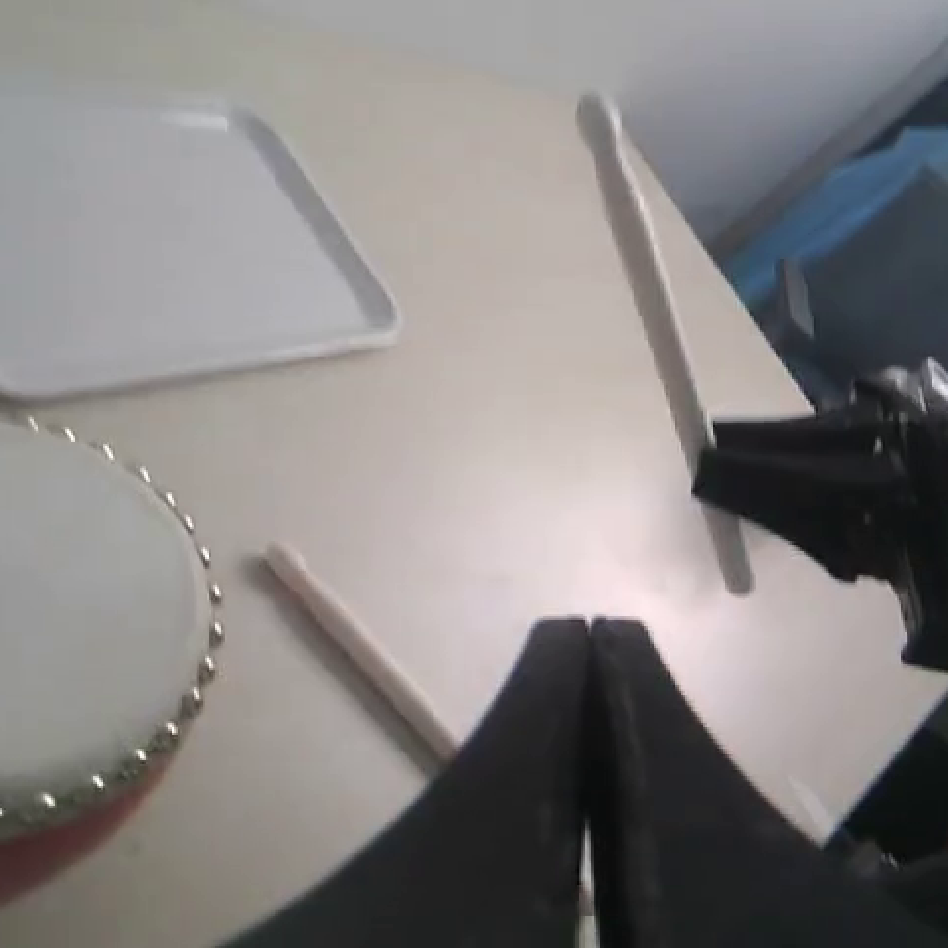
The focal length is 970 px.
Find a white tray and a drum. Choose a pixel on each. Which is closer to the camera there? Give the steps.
White tray: at (149, 241), depth: about 50.6 cm
Drum: at (87, 593), depth: about 26.6 cm
Compare the depths: 26.6 < 50.6
Closer to the camera: drum
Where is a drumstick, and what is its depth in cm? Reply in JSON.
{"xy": [324, 607], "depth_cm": 44.5}
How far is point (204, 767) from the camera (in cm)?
37.0
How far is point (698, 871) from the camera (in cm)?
6.7
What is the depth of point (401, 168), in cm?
71.9
